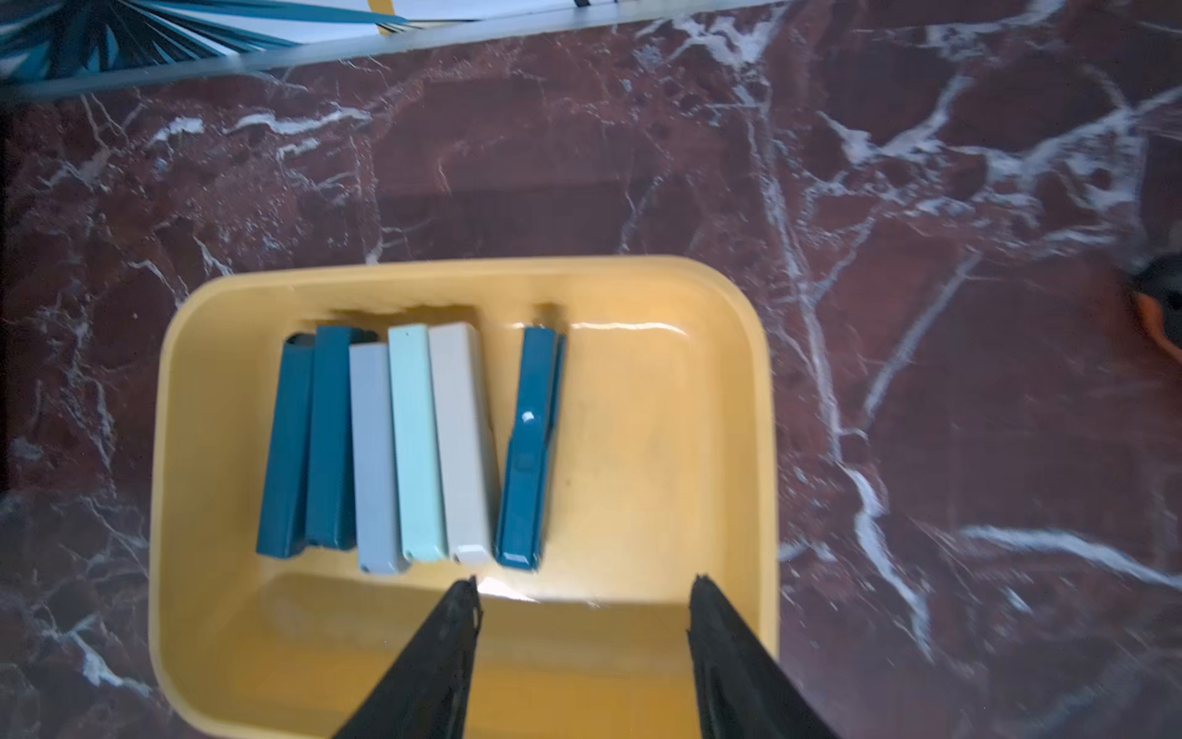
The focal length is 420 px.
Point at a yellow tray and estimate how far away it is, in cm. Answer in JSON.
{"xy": [277, 640], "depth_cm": 29.2}
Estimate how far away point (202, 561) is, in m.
0.268
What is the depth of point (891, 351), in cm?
26.0
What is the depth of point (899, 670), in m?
0.252
